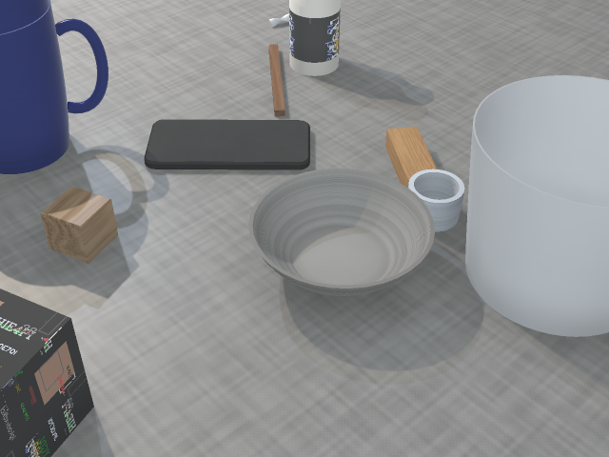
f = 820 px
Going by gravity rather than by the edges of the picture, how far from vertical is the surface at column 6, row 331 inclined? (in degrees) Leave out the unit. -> 90
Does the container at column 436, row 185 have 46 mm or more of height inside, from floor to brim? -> no
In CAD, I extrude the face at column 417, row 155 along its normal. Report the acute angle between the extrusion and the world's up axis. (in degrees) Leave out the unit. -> 0
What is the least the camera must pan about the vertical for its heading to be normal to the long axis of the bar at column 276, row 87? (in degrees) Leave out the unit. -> 86
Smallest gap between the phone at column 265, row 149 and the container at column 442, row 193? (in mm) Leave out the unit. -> 97
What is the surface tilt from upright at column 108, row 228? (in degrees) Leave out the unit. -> 0
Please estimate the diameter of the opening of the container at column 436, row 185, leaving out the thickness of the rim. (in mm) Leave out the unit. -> 35
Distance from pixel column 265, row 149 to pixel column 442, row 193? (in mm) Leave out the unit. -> 159
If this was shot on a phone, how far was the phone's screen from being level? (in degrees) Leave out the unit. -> 50
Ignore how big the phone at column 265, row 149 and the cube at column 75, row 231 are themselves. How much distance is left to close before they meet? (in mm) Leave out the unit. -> 83
